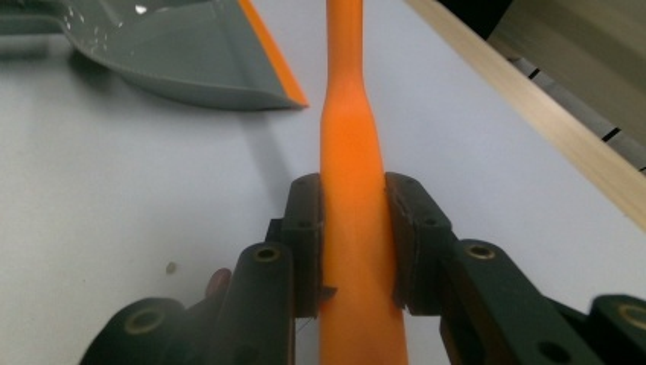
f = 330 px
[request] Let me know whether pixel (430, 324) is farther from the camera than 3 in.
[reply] Yes
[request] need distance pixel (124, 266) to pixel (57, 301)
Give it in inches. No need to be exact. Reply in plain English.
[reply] As the crow flies, pixel (124, 266) to pixel (57, 301) is 1 in.
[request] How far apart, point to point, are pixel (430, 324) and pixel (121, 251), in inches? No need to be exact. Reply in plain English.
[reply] The distance of pixel (430, 324) from pixel (121, 251) is about 6 in.
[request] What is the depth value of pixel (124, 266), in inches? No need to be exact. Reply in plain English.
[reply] Pixel (124, 266) appears at a camera distance of 6 in.
